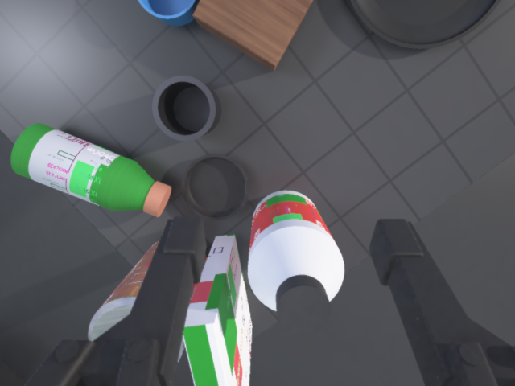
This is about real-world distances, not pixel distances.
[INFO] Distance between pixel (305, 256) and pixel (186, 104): 0.18 m
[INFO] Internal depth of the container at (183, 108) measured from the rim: 0.04 m
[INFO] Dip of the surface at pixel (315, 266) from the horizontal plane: 57 degrees
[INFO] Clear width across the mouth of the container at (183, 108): 0.04 m
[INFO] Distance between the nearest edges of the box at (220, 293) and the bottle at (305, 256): 0.02 m
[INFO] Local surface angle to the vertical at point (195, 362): 90 degrees
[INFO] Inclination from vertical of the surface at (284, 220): 0 degrees
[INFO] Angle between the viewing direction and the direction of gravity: 13 degrees
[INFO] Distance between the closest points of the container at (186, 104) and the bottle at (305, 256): 0.08 m
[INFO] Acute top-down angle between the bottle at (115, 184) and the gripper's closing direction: 22 degrees
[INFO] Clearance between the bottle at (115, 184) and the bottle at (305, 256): 0.08 m
